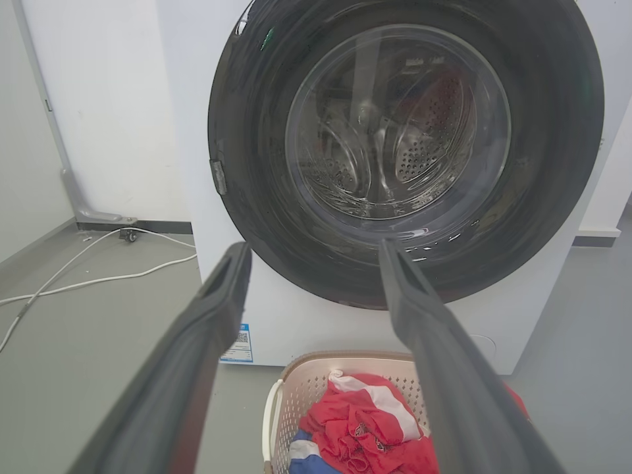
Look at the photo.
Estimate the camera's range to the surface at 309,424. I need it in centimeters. That's 53.7 centimeters.
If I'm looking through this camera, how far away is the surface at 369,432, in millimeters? Close to 485 millimeters.
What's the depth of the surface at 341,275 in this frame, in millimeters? The depth is 501 millimeters.
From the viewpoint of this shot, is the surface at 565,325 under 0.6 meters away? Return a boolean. false
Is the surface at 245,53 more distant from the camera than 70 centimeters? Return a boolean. false
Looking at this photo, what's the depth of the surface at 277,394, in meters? 0.482 meters.
